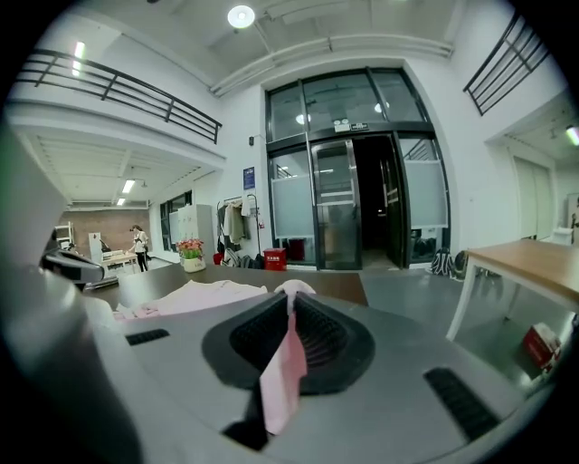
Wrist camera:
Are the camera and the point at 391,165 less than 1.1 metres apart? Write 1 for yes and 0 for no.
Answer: 0
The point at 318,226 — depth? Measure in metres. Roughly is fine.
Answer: 2.5 metres.
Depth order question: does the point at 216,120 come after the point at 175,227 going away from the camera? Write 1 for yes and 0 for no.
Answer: 0
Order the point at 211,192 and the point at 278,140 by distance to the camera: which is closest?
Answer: The point at 278,140.
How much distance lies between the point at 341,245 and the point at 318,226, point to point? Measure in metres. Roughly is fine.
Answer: 0.5 metres.
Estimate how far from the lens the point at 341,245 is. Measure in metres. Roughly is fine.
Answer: 2.4 metres.
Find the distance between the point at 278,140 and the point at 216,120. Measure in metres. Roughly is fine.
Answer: 2.0 metres.
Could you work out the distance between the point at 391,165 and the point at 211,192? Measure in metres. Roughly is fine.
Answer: 4.0 metres.
